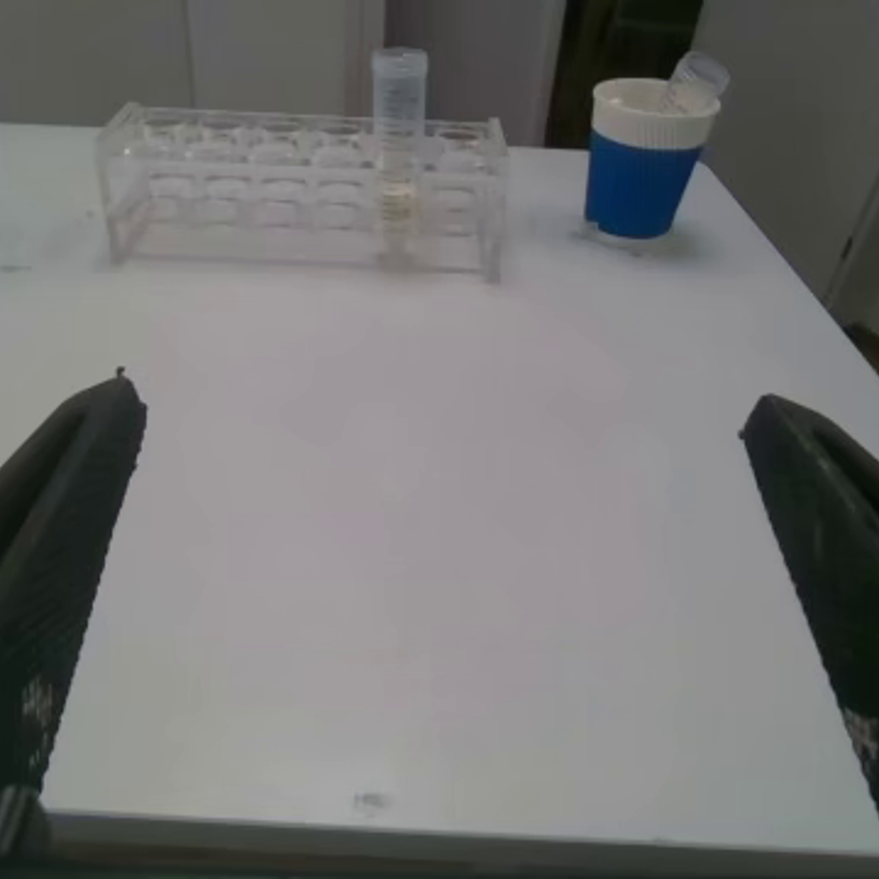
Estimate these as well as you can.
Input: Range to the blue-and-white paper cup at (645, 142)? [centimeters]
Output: I'd say 47.8 cm.
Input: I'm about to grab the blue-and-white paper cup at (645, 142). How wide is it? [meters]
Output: 0.062 m wide.
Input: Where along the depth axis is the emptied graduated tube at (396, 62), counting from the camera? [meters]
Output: I'd say 0.428 m.
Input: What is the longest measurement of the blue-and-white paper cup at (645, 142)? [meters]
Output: I'd say 0.101 m.
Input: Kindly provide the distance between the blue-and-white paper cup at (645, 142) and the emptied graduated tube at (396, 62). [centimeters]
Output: They're about 16.2 cm apart.
